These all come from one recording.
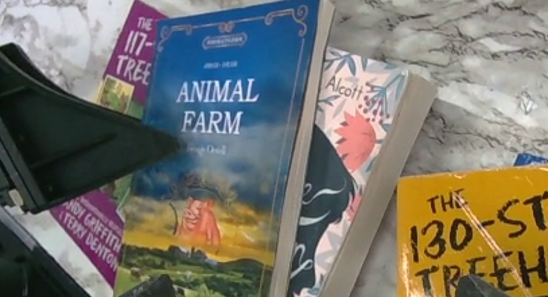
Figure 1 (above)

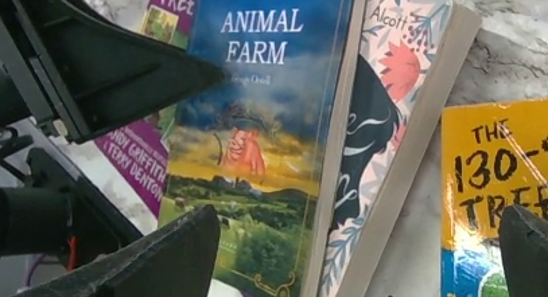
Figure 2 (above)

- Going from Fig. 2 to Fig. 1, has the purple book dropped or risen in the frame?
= dropped
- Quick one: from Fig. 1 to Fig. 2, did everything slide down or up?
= up
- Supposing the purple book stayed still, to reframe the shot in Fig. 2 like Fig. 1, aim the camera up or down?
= up
